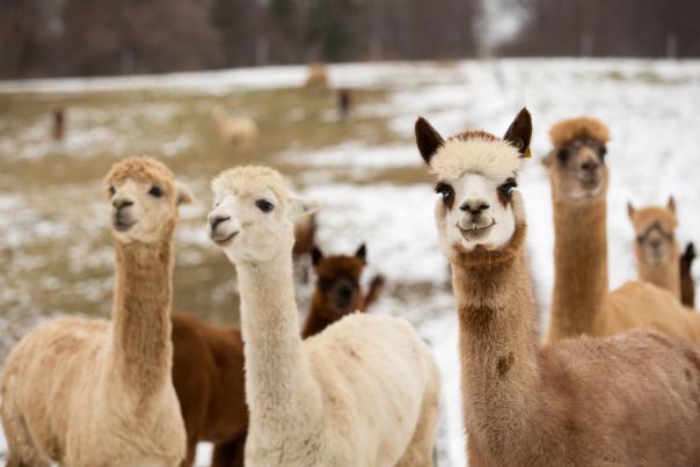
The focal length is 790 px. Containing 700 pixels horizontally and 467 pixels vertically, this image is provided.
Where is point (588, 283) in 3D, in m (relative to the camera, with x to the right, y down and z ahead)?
(1.45, 0.30, 4.84)

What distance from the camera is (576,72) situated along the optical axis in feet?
85.0

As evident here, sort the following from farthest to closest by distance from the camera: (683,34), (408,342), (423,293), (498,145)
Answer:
(683,34) > (423,293) > (408,342) > (498,145)

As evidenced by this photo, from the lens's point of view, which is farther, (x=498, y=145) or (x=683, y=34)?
(x=683, y=34)

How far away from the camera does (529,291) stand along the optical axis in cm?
297

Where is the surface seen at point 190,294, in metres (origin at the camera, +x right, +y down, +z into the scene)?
(-2.07, 0.80, 10.34)

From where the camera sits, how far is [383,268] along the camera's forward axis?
10961mm

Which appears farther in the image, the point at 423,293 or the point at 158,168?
the point at 423,293

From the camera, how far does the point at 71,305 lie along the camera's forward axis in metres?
10.2

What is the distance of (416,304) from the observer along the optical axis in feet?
31.1

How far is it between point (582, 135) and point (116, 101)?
968 inches

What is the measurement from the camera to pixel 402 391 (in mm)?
4289

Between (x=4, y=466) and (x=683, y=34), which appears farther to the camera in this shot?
(x=683, y=34)

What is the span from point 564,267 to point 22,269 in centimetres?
917

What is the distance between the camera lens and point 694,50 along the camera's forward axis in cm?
3164

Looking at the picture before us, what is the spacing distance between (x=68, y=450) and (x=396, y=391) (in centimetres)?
177

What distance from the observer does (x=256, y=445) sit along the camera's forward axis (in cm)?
362

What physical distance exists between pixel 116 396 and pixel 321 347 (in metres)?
1.09

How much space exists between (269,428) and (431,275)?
7.16 metres

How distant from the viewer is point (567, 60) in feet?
98.6

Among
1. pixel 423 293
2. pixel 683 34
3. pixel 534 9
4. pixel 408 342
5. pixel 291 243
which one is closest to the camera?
pixel 291 243

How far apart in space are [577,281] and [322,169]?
13.5 m

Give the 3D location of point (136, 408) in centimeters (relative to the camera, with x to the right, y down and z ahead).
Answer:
(-110, 90, 410)
